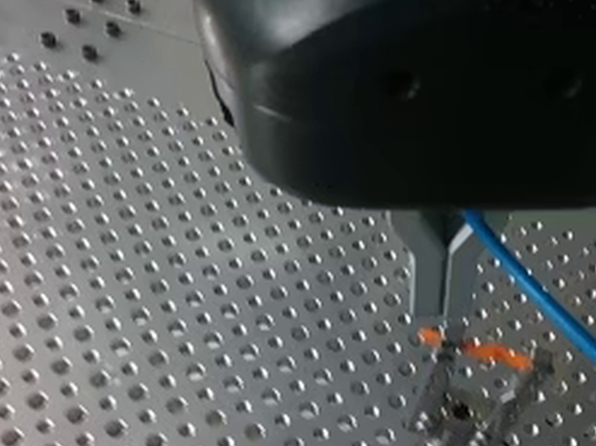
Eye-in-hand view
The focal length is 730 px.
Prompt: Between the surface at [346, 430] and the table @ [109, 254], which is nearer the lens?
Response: the surface at [346, 430]

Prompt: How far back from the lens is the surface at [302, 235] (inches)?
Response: 17.0 in

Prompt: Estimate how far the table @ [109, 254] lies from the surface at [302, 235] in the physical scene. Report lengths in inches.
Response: 4.2 in

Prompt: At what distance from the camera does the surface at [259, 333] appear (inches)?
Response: 15.3 in

